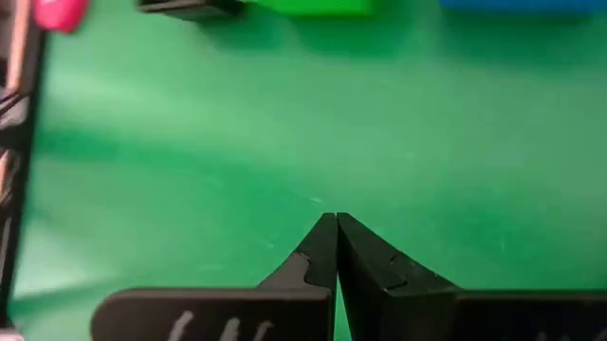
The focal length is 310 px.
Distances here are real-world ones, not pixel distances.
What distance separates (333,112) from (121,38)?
1.217ft

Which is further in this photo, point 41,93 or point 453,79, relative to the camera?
point 41,93

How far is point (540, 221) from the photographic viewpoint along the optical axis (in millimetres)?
187

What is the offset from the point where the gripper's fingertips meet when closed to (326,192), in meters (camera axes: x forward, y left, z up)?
(0.154, -0.008, 0.000)

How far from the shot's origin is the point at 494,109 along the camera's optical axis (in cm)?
20.1

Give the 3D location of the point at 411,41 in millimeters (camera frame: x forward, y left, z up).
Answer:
(231, -81, 99)

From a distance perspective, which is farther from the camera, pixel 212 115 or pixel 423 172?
pixel 212 115

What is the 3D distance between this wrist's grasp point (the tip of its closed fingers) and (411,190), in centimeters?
13.7

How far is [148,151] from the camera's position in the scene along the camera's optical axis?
0.400 meters

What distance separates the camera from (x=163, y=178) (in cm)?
38.2

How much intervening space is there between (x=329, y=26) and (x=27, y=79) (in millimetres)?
637

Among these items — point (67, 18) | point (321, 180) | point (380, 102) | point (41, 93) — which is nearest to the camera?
point (380, 102)

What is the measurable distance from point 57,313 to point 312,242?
2.131ft

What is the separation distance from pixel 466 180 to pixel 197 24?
33.4 centimetres

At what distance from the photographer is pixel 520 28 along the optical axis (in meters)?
0.196

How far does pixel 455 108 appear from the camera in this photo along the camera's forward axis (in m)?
0.214

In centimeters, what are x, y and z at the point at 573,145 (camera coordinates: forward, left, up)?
(18.0, -16.0, 1.5)

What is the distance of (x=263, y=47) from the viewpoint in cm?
30.7

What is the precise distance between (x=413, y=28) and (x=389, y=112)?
65mm

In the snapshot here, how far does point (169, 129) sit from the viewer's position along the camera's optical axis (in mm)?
379

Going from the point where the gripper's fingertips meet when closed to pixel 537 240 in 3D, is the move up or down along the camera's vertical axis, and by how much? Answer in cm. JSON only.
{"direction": "down", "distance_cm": 2.4}

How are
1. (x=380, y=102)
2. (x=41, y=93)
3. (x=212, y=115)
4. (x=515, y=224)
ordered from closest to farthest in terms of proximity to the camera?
(x=515, y=224) < (x=380, y=102) < (x=212, y=115) < (x=41, y=93)

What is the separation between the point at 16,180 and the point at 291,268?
0.772m

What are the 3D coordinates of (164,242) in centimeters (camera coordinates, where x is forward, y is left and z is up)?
(37.7, 17.3, -8.9)

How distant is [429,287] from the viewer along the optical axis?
57 millimetres

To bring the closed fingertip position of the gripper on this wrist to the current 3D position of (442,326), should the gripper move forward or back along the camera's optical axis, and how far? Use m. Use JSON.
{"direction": "back", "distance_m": 0.070}
